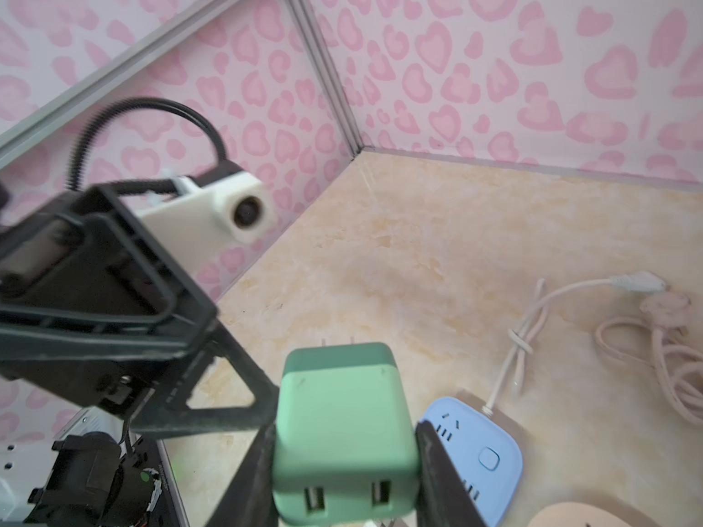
Input: distance the green plug at (342,420) and pixel (43,194)
a) 32 cm
b) 68 cm
Output: b) 68 cm
Input: I'd like the distance from the camera to the green plug at (342,420).
a) 9 cm
b) 19 cm
Output: a) 9 cm
Input: Pixel (308,226) is how far from the camera?
a) 34 cm
b) 71 cm
Output: b) 71 cm
Input: What is the depth value of pixel (209,484)?
a) 4 cm
b) 42 cm
c) 20 cm
d) 9 cm
Output: b) 42 cm
Input: distance from camera to pixel (533,326)?
a) 10 cm
b) 24 cm
c) 38 cm
d) 16 cm
Output: c) 38 cm
Input: Roughly how far is pixel (444,44) from pixel (209,484) in the actual scene?
a) 45 cm
b) 74 cm
Output: b) 74 cm
Input: whether pixel (632,46) is farther from the viewer than pixel (325,66)
a) Yes
b) No
Output: b) No
Input: what's the real distance pixel (325,66) to pixel (632,46)
a) 120 cm
b) 253 cm
c) 57 cm
Output: c) 57 cm
